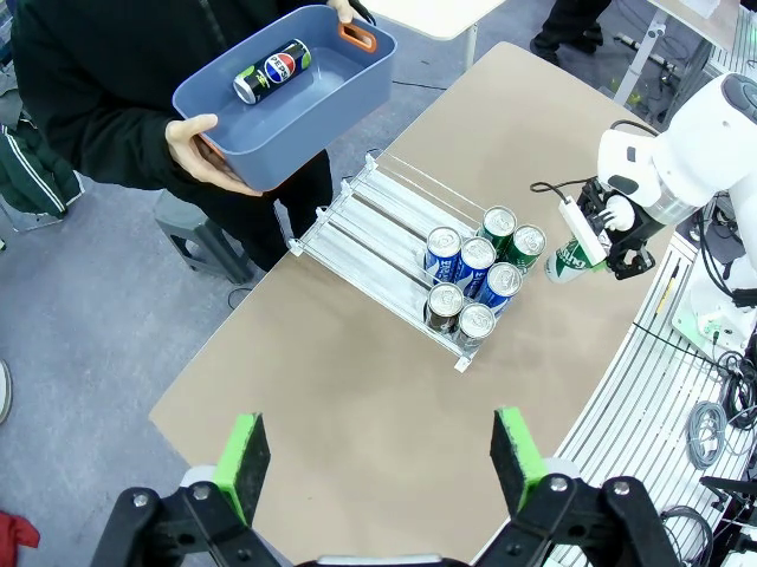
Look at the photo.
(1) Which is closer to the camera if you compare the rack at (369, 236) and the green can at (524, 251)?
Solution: The green can is in front.
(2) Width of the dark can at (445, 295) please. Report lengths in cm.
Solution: Maybe 4.7 centimetres.
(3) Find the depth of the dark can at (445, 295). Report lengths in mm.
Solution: Around 605 millimetres.
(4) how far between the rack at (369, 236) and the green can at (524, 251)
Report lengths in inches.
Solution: Around 11.5 inches, point to point.
